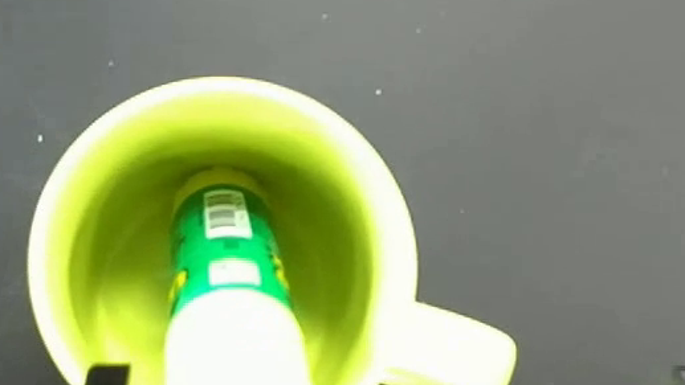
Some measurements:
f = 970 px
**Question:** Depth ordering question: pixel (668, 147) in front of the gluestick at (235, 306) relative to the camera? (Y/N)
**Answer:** N

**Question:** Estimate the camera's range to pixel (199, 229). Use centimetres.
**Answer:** Maybe 24 centimetres.

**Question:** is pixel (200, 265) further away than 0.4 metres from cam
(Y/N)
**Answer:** N

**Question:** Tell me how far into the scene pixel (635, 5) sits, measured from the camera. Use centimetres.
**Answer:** Its depth is about 35 centimetres.

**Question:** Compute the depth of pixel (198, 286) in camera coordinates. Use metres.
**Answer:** Around 0.21 metres.

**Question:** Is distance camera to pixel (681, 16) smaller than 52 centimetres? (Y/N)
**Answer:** Y

